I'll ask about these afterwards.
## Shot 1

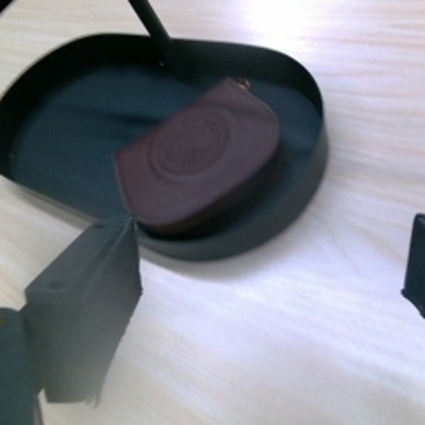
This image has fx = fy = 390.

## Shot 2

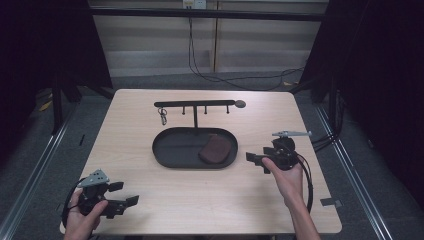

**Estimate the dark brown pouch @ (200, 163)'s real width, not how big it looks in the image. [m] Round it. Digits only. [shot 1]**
0.10

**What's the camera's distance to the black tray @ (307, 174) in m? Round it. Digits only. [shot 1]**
0.21

